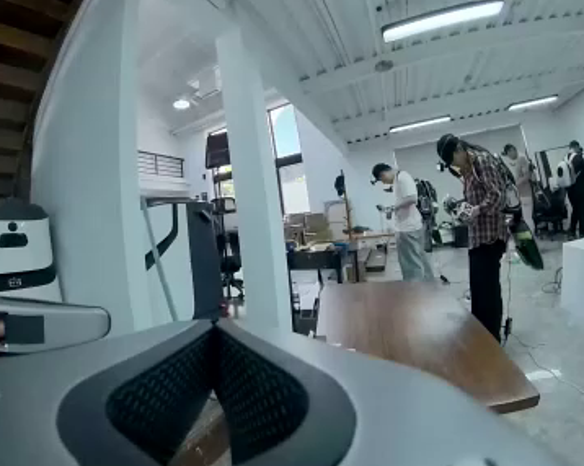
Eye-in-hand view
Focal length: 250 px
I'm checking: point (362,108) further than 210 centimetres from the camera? yes
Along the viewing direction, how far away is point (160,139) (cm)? approximately 622.6 centimetres
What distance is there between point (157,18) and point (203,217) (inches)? approximately 147.2 inches
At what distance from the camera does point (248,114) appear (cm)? approximately 148.7 centimetres
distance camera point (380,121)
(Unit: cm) approximately 432.5 centimetres
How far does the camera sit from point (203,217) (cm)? approximately 157.0 centimetres
